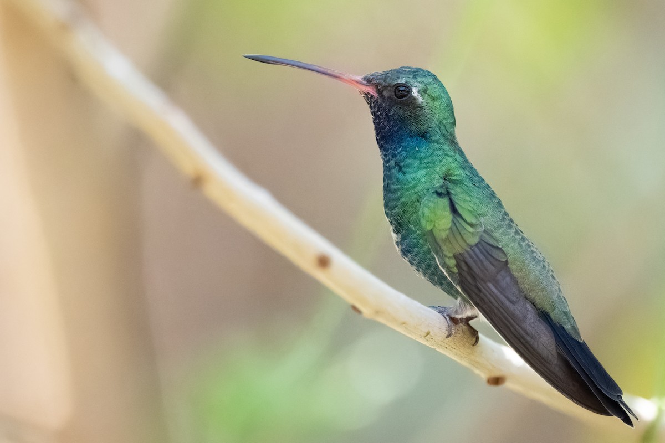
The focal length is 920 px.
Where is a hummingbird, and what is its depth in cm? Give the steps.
Location: (470, 236)
Edge pixels: (262, 55), (629, 425)
Span in the image = √((629 - 262)² + (425 - 55)²) = 521 px
Physical span ≈ 8.3 cm
Distance from the camera = focal length · physical span / span in the image = 920 · 8.3 / 521 = 14.7 cm
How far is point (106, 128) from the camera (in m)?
0.145
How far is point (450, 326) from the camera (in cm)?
14.7
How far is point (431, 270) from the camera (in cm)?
14.7
